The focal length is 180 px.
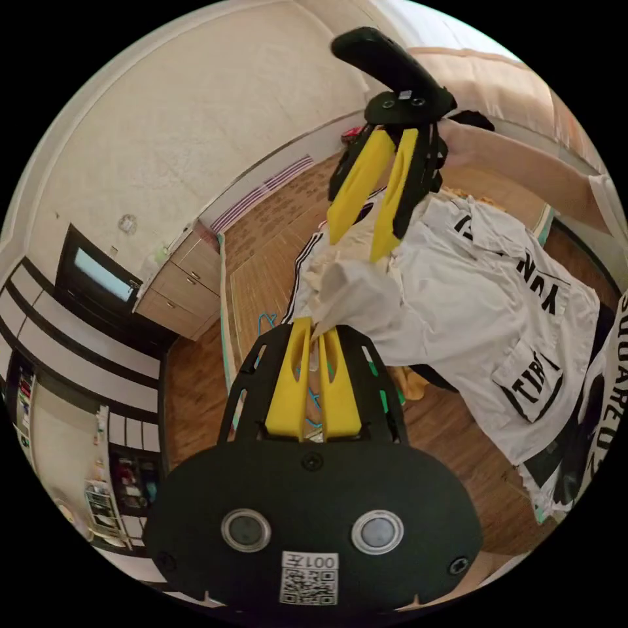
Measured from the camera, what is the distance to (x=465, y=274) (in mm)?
324

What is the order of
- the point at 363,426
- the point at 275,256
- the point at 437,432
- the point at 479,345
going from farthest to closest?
1. the point at 275,256
2. the point at 437,432
3. the point at 479,345
4. the point at 363,426

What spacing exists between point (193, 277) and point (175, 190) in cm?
85.1

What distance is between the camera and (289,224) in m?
0.952

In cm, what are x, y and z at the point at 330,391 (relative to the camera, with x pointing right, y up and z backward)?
(0.5, -3.1, -7.4)

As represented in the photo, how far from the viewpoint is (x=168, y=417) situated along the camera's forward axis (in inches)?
57.51

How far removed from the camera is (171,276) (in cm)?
123.7

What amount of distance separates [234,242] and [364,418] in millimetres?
1484

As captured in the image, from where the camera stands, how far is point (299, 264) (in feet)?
1.960

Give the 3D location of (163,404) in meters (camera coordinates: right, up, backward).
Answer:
(-1.847, -1.023, -1.577)

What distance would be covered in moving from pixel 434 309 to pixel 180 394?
87.52 inches

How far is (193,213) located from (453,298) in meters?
1.950

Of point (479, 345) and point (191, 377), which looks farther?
point (191, 377)

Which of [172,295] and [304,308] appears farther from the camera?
[172,295]

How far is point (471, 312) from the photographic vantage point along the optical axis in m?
0.289

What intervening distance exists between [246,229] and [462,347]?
4.862 ft

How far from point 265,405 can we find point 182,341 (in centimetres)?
253.4

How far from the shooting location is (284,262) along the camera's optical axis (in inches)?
30.27

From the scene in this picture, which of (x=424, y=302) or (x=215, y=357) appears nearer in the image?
(x=424, y=302)

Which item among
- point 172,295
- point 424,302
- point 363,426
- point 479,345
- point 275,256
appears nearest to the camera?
point 363,426

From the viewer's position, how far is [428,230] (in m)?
0.400

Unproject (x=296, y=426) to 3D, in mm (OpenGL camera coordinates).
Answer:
(-8, -40, -62)

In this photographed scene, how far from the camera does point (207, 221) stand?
4.549 ft
